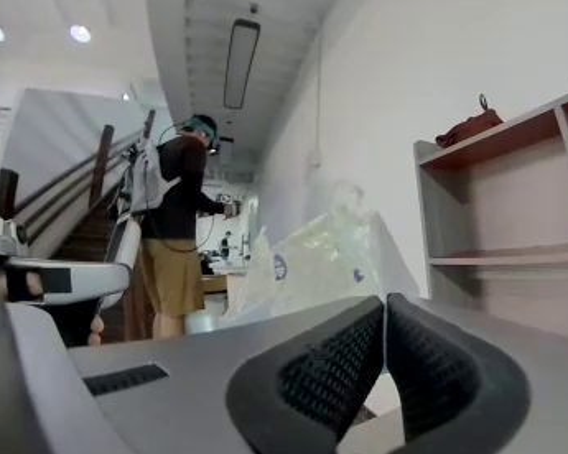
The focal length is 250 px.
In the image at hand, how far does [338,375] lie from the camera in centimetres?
8.7

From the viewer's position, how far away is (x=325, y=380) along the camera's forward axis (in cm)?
8.2

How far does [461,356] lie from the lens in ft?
0.196

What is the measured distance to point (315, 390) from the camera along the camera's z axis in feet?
0.260

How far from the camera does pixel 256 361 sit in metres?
0.070

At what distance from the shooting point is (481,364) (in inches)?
2.02
